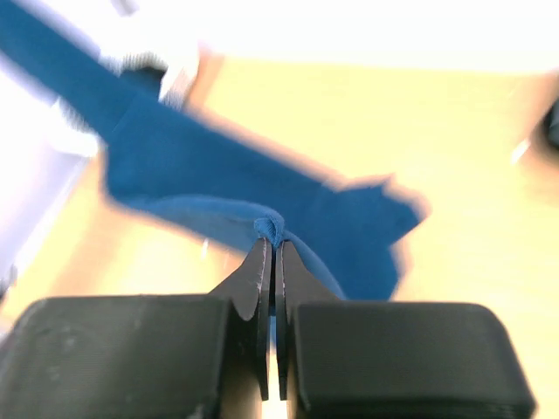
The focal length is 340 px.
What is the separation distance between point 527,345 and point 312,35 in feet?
2.206

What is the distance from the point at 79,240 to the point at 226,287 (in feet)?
2.171

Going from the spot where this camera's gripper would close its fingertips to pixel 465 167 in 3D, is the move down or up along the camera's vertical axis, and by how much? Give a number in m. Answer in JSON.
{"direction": "up", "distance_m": 0.085}

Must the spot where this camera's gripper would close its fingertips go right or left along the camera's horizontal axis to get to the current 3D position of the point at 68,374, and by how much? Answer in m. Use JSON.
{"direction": "left", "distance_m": 0.016}

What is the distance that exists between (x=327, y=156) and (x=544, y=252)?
34.6 centimetres

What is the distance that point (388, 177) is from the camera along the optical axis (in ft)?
1.841

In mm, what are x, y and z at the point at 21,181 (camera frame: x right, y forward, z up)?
(-520, 678, 56)

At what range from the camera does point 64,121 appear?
70.1 centimetres

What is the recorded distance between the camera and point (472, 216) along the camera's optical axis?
0.502 meters

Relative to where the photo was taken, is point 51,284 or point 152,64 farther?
point 152,64

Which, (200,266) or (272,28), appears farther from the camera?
(272,28)

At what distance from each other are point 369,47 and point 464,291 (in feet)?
1.707

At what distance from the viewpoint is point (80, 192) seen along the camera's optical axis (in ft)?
2.292

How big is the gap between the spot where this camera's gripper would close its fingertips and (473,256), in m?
0.429

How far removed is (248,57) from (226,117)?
0.583 ft

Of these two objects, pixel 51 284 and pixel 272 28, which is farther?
pixel 272 28

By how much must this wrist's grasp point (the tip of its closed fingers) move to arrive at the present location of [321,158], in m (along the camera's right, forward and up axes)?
(0.076, 0.458, 0.108)

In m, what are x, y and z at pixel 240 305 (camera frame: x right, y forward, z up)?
(-0.009, 0.079, -0.022)

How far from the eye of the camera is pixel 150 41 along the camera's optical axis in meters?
0.827

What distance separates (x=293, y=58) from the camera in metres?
0.742

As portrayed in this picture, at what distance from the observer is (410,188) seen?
1.782 ft

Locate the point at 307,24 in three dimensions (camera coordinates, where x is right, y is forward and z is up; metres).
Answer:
(0.055, 0.716, 0.388)

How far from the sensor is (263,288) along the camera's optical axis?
0.092m

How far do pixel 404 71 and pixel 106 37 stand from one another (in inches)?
26.82

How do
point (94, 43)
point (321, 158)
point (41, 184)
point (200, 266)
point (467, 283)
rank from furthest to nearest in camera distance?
1. point (94, 43)
2. point (41, 184)
3. point (321, 158)
4. point (200, 266)
5. point (467, 283)

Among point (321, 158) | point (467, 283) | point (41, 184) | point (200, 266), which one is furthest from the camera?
point (41, 184)

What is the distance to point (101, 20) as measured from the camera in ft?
2.558
